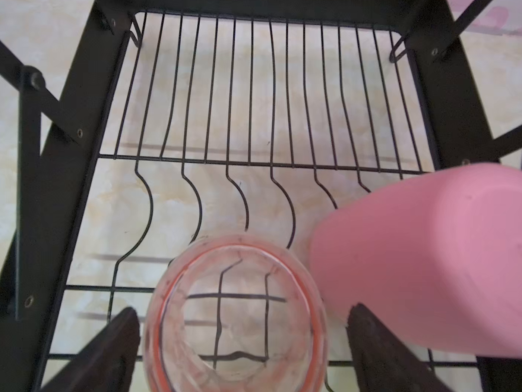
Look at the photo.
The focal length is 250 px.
If someone wants to set a spoon beside the pink cup on the side opposite the gripper, which side, left or right, in the camera's view should they use? Answer: Right
If a tag for the gripper must sit beside it facing away from the pink cup, should it go on the gripper's left or right side? Answer: Left
